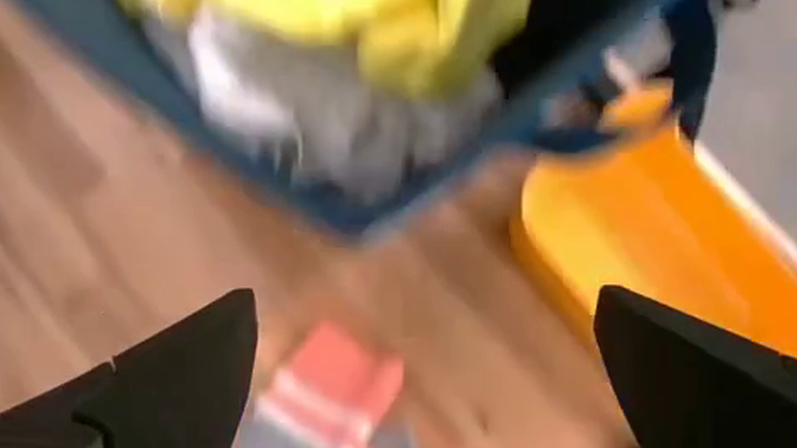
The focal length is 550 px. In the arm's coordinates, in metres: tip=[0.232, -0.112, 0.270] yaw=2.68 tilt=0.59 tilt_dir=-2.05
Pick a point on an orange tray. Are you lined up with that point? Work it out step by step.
Orange tray: pixel (678, 248)
Where the gripper would land: (393, 333)
Gap right in the picture ≈ 0.214 m
Gap up in the picture ≈ 0.063 m
Picture right, in the arm's axes = (cos(yaw), sin(yaw)) = (cos(2.68), sin(2.68)) = (-0.895, 0.445)
Picture up, in the arm's axes = (-sin(yaw), cos(yaw)) = (-0.445, -0.895)
Move = gap right × picture right + gap up × picture up = 0.214 × (-0.895, 0.445) + 0.063 × (-0.445, -0.895) = (-0.220, 0.039) m
Goal = tip + move = (0.232, -0.112) + (-0.220, 0.039) = (0.012, -0.073) m
Distance to move = √((-0.220)² + 0.039²) = 0.223 m
Lined up (within 0.02 m)? 0.223 ≥ 0.02, so no
